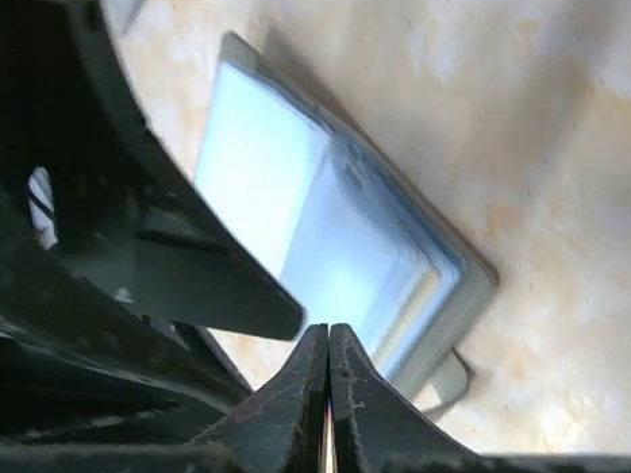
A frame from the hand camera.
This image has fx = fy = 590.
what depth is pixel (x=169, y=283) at 18.4 centimeters
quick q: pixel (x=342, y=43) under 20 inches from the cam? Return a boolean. true
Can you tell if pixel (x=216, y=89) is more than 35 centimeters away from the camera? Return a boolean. false
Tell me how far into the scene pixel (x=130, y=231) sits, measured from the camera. 17.2 centimeters
